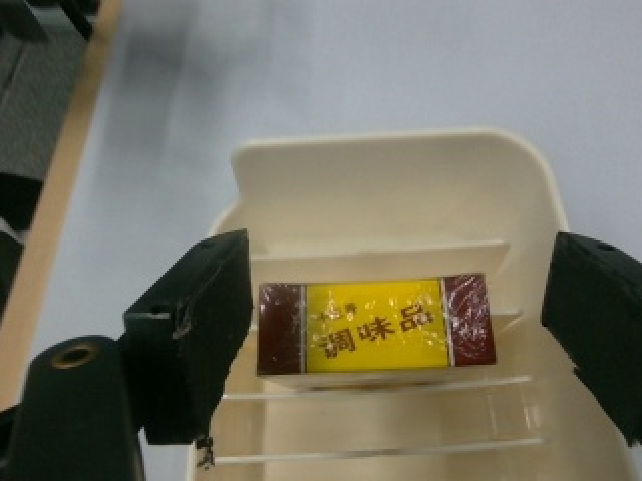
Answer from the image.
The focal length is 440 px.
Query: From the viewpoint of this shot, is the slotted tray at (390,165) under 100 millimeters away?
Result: No.
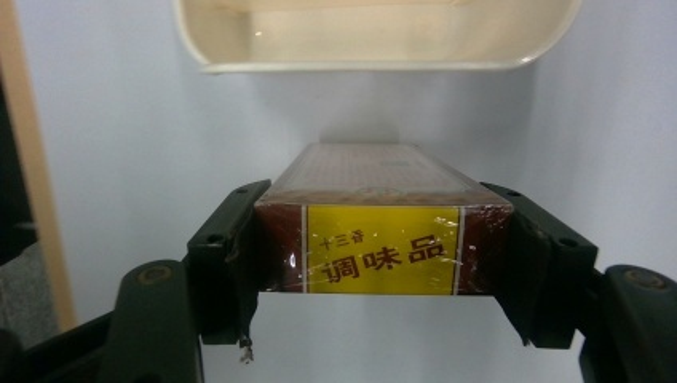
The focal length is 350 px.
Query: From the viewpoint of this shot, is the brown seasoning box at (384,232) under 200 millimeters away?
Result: Yes.
